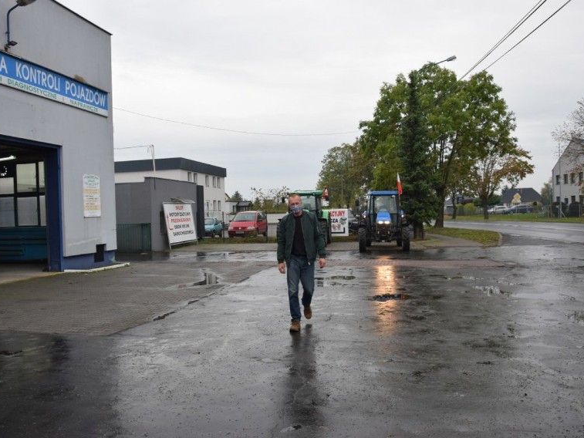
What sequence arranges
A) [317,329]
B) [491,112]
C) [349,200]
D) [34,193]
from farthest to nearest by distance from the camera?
[349,200]
[491,112]
[34,193]
[317,329]

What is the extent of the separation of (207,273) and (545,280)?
8677mm

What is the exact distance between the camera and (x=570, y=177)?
75352mm

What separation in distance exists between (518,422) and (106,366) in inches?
164

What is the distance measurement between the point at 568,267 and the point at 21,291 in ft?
45.6

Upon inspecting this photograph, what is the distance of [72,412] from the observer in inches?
169

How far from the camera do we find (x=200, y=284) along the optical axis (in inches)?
478

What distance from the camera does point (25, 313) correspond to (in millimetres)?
8767

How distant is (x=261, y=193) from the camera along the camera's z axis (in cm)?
6936

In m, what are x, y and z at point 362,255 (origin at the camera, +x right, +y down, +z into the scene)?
(2.69, 1.41, 19.64)

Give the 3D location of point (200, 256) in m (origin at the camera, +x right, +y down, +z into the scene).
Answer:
(-3.82, 1.57, 21.31)

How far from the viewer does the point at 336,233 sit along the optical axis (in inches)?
1141

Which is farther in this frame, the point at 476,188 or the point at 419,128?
the point at 476,188

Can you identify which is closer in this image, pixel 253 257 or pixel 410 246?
pixel 253 257

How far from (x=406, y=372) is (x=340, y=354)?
3.04ft

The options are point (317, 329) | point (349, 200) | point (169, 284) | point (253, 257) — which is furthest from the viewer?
point (349, 200)

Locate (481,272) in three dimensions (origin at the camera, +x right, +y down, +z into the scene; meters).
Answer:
(4.95, 1.40, 13.42)

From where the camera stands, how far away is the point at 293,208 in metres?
7.44

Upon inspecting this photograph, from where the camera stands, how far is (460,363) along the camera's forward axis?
5.53m

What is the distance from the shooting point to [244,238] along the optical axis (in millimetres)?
30274

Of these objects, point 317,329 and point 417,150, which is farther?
point 417,150

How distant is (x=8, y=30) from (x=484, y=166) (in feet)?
200

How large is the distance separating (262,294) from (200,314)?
2.19m
